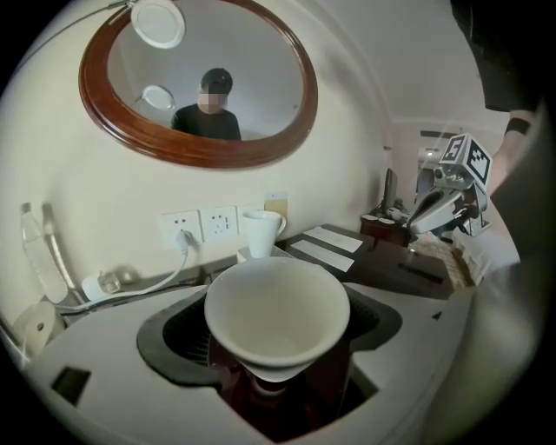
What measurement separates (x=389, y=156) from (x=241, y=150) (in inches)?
117.24

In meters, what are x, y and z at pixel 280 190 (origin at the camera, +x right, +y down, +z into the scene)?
(0.018, -0.101, 0.435)

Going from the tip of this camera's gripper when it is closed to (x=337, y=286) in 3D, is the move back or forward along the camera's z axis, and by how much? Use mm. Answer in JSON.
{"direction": "back", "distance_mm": 22}

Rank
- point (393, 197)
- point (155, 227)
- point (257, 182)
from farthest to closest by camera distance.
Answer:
point (393, 197) > point (257, 182) > point (155, 227)

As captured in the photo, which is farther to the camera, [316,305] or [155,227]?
[155,227]

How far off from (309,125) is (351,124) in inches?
21.20

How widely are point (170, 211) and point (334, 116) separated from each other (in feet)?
2.755

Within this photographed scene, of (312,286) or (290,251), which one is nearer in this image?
(312,286)

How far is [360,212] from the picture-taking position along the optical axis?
3.567ft

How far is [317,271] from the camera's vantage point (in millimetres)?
105

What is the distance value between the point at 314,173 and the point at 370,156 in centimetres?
102.4

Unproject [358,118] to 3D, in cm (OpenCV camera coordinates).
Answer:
(65.2, -79.5, 76.3)

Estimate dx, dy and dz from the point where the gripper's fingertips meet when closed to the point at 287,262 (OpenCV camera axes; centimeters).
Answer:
(0.4, -1.5, 0.4)

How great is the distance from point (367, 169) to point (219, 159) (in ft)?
4.300

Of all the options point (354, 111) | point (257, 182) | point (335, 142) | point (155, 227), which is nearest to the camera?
point (155, 227)

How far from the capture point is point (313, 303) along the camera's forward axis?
3.23 inches

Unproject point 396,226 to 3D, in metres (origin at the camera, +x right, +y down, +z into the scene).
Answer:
(1.004, 0.050, 0.849)

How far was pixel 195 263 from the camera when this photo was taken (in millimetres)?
306

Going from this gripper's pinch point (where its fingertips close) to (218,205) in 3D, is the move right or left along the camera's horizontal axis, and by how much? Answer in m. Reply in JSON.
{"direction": "left", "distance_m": 0.152}

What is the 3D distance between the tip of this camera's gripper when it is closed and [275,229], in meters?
0.154

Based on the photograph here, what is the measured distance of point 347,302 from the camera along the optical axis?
0.242 ft

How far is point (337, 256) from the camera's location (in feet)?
1.188

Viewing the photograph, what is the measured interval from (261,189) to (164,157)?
26.4cm

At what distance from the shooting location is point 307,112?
41.8cm

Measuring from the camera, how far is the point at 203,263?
319mm

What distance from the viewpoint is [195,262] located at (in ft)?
1.007

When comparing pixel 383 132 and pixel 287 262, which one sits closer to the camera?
pixel 287 262
